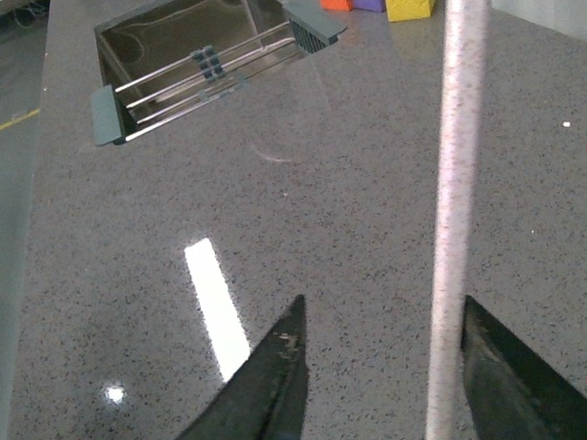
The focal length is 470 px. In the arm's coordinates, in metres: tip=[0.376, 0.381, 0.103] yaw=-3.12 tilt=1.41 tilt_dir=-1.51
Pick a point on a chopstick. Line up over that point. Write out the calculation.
Chopstick: at (458, 163)
Going straight down, the gripper lands: below the picture
Offset right in the picture ≈ 0.021 m
Offset up in the picture ≈ 0.002 m
Picture right, in the arm's axes = (cos(yaw), sin(yaw)) = (cos(-3.12), sin(-3.12)) = (-1.000, -0.022)
Picture up, in the arm's axes = (-sin(yaw), cos(yaw)) = (0.022, -1.000)
Move = offset right × picture right + offset up × picture up = 0.021 × (-1.000, -0.022) + 0.002 × (0.022, -1.000) = (-0.021, -0.002) m
Goal = tip + move = (0.376, 0.381) + (-0.021, -0.002) = (0.355, 0.379) m
Length of the move = √((-0.021)² + (-0.002)²) = 0.021 m
Lined up already (within 0.02 m)? 0.021 ≥ 0.02, so no
